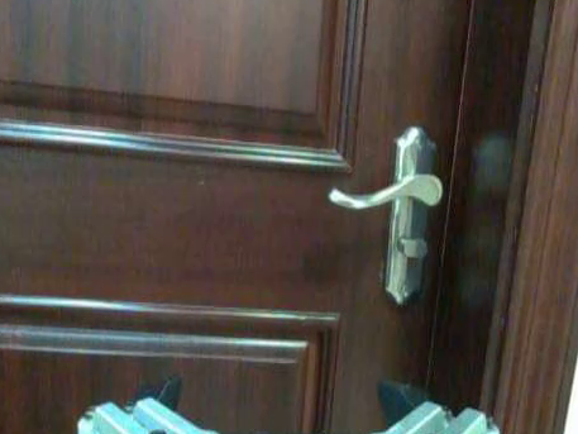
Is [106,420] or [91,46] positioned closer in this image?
[106,420]

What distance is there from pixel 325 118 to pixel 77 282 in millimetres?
332

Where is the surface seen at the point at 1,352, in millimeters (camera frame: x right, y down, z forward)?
(-352, 124, 472)

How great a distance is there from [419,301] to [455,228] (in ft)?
0.277

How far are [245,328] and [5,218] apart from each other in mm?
300

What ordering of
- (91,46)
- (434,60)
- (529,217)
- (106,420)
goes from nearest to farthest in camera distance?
(106,420) < (529,217) < (91,46) < (434,60)

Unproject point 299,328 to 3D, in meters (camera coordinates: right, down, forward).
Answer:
(0.012, 0.106, 0.520)

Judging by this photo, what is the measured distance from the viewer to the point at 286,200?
0.501 m

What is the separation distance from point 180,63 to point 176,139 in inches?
2.52

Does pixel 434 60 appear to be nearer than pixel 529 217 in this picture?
No

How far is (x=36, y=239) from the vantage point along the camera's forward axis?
46.5cm

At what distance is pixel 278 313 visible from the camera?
515 mm

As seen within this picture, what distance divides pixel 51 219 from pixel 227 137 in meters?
0.219

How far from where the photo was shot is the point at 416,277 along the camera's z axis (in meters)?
0.521

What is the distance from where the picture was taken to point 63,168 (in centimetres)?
46.2

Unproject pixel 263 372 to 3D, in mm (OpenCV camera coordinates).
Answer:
(-33, 150, 521)

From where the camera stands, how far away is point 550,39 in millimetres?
394

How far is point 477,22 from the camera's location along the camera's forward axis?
0.479 meters

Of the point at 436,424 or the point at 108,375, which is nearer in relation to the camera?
the point at 436,424

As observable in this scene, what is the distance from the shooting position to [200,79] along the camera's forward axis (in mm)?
475

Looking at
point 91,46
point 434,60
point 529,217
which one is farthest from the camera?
point 434,60

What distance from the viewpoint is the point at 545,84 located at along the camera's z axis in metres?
0.398

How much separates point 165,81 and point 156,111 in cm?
2.8
